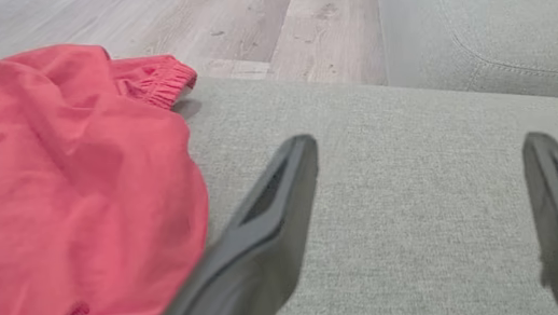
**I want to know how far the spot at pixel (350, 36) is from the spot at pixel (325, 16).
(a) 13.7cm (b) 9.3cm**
a

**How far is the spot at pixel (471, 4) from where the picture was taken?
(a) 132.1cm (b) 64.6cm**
b

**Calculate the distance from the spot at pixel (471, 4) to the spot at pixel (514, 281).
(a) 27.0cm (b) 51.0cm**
b

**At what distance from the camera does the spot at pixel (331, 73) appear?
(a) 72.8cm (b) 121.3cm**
b

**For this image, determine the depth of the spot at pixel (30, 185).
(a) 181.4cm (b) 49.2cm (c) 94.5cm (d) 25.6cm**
d

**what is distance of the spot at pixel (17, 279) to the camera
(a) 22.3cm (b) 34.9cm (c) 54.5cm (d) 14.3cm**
a

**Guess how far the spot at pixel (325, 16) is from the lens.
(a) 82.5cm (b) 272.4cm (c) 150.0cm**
c

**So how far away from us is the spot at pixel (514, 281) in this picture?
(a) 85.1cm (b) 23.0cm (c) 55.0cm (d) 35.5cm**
b

